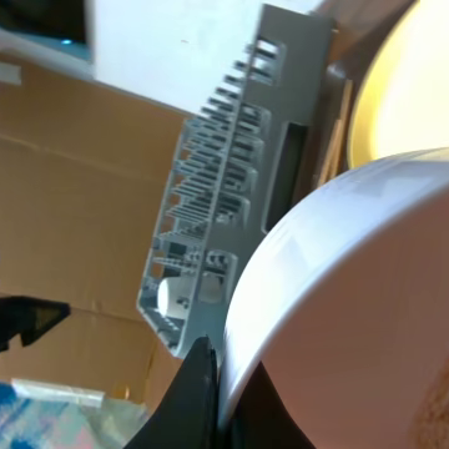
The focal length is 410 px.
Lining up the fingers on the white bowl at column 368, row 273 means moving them 42 millimetres right and 12 millimetres up.
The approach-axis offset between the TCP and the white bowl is 25 millimetres.
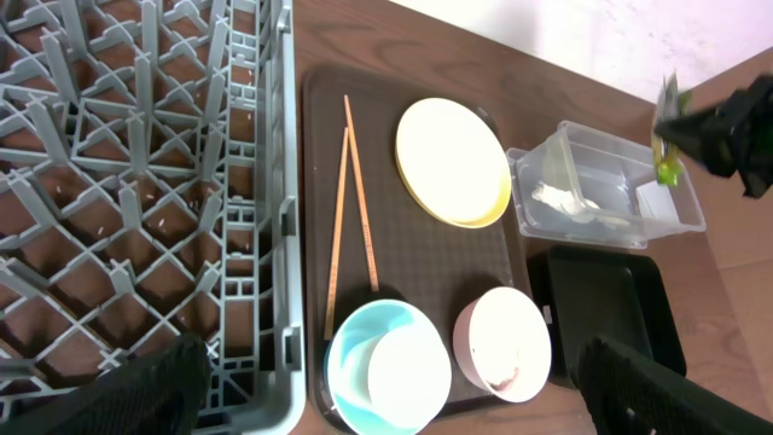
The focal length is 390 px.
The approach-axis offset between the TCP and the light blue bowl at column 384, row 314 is 218 millimetres.
